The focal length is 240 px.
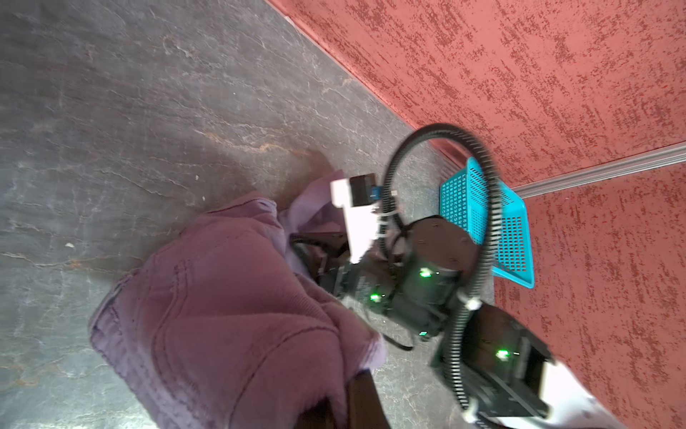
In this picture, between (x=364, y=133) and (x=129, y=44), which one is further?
(x=364, y=133)

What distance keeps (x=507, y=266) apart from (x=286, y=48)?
0.823m

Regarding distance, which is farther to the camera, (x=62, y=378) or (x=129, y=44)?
(x=129, y=44)

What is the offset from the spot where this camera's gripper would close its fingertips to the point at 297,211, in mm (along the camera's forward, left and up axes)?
(271, 65, 53)

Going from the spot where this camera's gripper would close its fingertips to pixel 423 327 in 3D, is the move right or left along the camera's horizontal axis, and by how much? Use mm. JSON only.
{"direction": "right", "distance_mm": 84}

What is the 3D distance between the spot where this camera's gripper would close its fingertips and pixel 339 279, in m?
0.173

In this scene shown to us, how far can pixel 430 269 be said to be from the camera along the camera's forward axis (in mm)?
196

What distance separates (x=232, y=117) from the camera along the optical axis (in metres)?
0.384

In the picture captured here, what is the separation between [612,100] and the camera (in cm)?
52.8

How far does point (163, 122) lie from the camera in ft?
1.074

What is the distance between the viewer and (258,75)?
0.426m

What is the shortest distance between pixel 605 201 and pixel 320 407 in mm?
993

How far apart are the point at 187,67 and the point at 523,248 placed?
0.925 meters

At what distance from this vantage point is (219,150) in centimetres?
36.2

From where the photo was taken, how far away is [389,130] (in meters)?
0.615

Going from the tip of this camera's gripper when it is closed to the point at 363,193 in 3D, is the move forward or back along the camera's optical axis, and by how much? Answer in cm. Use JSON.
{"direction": "forward", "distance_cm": 15.9}

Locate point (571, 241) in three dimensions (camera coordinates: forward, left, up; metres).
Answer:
(0.717, -0.691, -0.081)

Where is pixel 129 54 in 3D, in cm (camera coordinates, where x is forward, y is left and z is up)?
(31.9, 28.1, 19.7)

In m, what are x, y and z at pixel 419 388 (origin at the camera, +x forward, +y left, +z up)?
(0.507, -0.167, -0.346)

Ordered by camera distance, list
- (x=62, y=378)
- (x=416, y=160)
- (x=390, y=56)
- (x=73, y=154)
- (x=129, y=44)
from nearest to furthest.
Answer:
(x=62, y=378)
(x=73, y=154)
(x=129, y=44)
(x=390, y=56)
(x=416, y=160)

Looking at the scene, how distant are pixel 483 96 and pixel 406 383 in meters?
0.628

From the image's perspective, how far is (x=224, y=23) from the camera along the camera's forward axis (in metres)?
0.408

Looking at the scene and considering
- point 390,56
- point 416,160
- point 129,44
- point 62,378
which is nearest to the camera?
point 62,378

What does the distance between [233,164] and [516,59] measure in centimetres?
58.4

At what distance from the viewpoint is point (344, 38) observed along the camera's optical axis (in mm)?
524

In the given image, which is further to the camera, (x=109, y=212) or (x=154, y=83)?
(x=154, y=83)

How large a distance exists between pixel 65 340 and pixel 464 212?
2.208 feet
